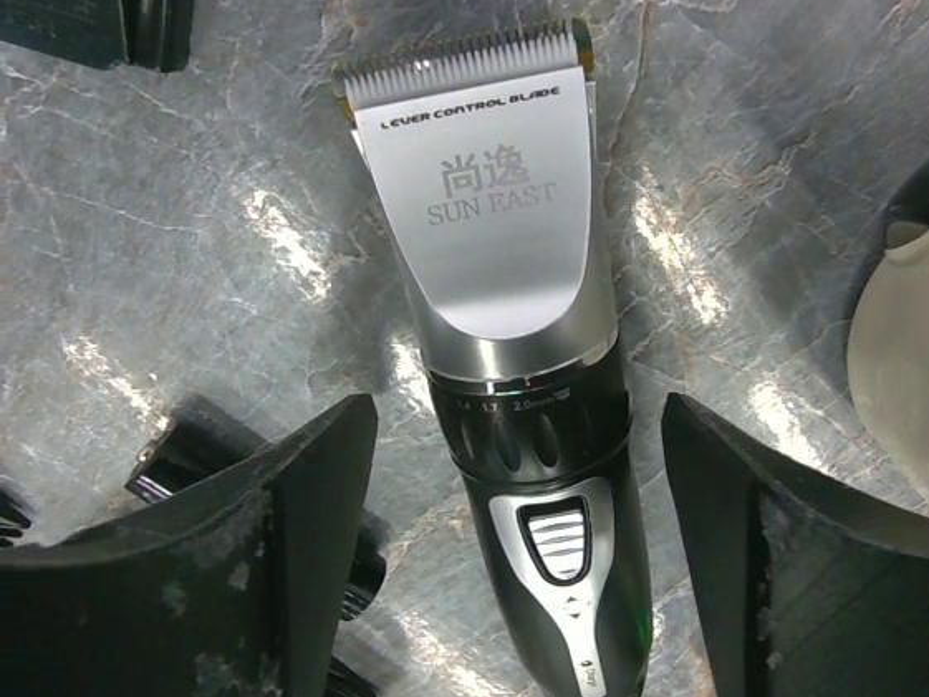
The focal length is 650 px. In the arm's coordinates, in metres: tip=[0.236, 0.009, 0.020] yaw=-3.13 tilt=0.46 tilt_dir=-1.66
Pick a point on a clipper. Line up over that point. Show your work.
Clipper: pixel (472, 128)
Where the gripper would land: (518, 409)
Offset right in the image: about -0.007 m
Offset up in the image: about 0.065 m
Image right, in the arm's axes = (cos(yaw), sin(yaw)) = (cos(-3.13), sin(-3.13)) = (-1.000, -0.012)
Image up, in the arm's axes = (-sin(yaw), cos(yaw)) = (0.012, -1.000)
Move = offset right * image right + offset up * image up = -0.007 * (-1.000, -0.012) + 0.065 * (0.012, -1.000) = (0.008, -0.065) m
Goal = tip + move = (0.236, 0.009) + (0.008, -0.065) = (0.244, -0.056) m
Length of the move = sqrt(0.008^2 + (-0.065)^2) = 0.065 m
Lined up to begin with (within 0.02 m)? 0.065 >= 0.02, so no
